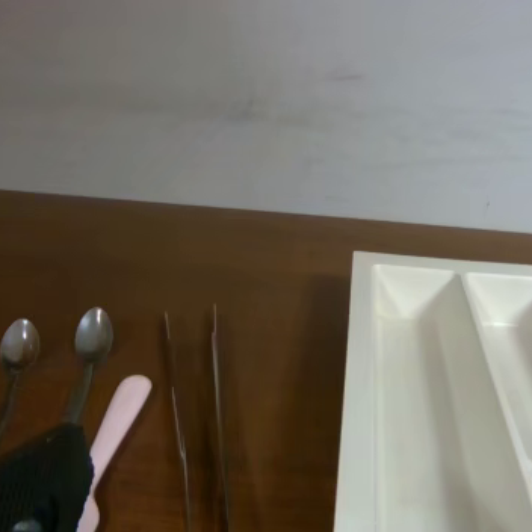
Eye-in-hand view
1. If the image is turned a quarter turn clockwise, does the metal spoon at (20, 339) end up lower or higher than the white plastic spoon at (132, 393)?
higher
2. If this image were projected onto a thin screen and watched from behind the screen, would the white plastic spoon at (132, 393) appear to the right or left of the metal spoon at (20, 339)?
left
